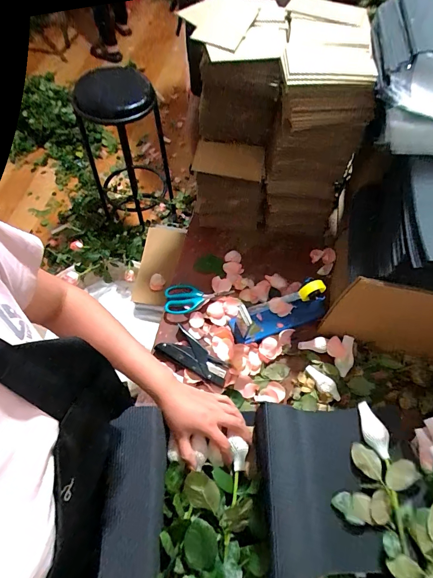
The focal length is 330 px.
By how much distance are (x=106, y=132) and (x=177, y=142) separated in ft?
1.44

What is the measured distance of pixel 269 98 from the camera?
1.947ft

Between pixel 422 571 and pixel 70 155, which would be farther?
pixel 70 155

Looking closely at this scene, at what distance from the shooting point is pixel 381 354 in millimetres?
684

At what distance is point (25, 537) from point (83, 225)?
1699 millimetres

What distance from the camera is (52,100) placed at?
6.399 ft

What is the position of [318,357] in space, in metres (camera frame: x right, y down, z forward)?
(0.215, 0.144, 0.689)

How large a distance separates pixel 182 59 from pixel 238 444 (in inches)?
88.11

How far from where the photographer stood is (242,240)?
813 mm

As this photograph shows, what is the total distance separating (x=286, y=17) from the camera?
58.7cm

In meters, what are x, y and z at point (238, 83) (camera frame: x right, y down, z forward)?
(0.039, -0.354, 0.561)

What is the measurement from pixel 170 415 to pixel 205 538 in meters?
0.17

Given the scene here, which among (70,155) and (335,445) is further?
(70,155)

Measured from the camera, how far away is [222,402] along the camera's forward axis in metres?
0.56

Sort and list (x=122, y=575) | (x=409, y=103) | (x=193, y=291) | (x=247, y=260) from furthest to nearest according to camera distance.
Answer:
(x=247, y=260), (x=193, y=291), (x=409, y=103), (x=122, y=575)

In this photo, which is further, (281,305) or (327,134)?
(281,305)

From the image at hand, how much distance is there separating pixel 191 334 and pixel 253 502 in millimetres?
324

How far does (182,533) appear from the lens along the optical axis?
1.548 feet

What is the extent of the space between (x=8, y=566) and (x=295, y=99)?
63.4 centimetres

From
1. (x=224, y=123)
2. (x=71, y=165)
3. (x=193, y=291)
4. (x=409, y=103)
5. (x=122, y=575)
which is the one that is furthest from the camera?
(x=71, y=165)

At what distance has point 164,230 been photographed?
34.39 inches

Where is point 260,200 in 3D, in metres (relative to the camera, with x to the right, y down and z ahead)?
(0.101, -0.203, 0.747)

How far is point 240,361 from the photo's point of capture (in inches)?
25.90
